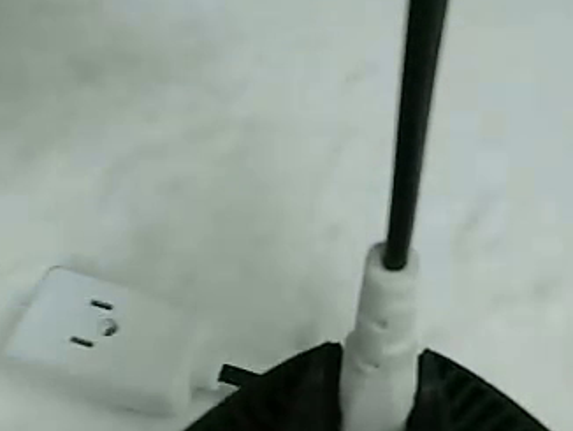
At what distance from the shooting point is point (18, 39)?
1.062 feet

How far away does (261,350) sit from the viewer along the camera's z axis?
244 millimetres

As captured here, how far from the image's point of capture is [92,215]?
0.274 m

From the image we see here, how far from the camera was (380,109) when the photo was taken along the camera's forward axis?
0.301m

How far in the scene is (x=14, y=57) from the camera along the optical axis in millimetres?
318

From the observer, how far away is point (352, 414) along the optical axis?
0.408ft

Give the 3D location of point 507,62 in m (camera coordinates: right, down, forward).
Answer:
(0.087, -0.061, 0.311)

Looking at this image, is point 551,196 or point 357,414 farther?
point 551,196

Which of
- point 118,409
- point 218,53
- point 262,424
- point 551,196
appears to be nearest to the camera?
point 262,424

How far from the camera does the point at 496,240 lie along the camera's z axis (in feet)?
0.867

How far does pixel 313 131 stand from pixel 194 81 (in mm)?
51

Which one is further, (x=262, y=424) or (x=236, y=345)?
(x=236, y=345)

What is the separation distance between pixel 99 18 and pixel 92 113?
0.168 ft

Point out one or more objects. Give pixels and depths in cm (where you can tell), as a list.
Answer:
- socket (99, 336): 24.3 cm
- cord (419, 60)

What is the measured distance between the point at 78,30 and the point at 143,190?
85 millimetres

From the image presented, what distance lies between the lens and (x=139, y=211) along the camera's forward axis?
274mm

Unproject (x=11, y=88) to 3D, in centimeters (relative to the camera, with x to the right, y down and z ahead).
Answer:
(-9.9, -4.6, 30.8)

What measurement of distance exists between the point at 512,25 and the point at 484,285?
125mm
